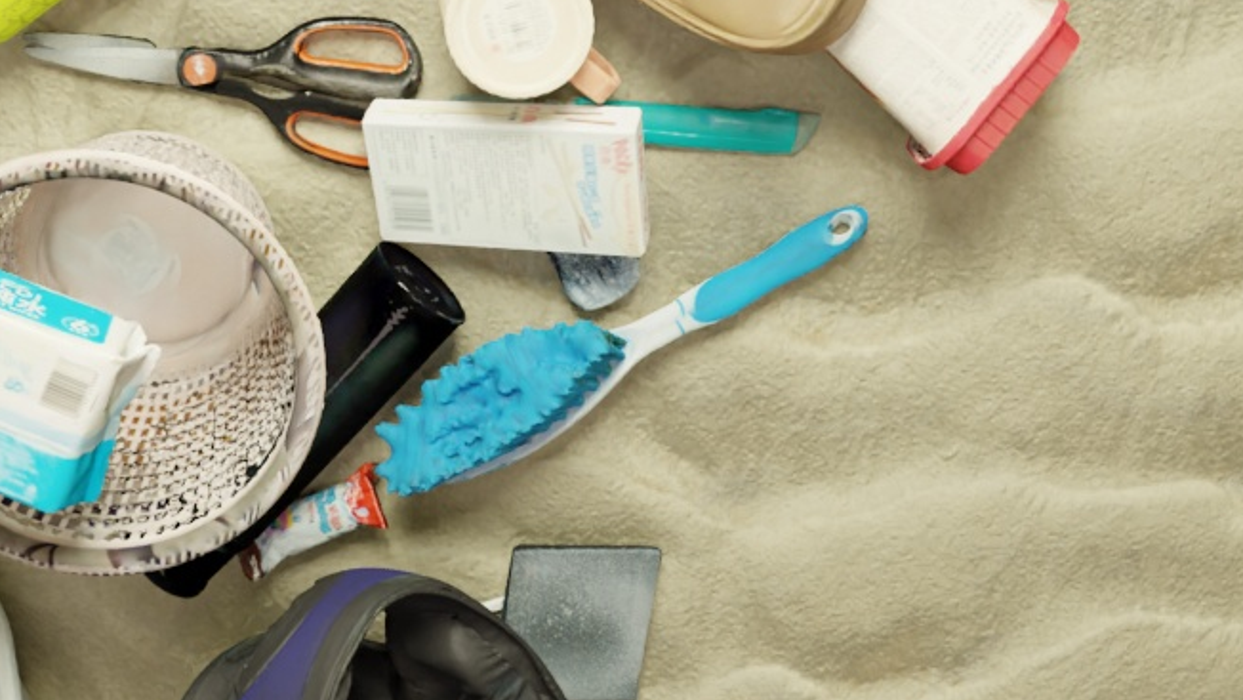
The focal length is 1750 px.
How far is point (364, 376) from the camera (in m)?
1.00
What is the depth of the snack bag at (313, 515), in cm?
107.9
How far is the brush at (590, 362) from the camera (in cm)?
103.2
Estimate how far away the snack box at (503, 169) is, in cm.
98.6
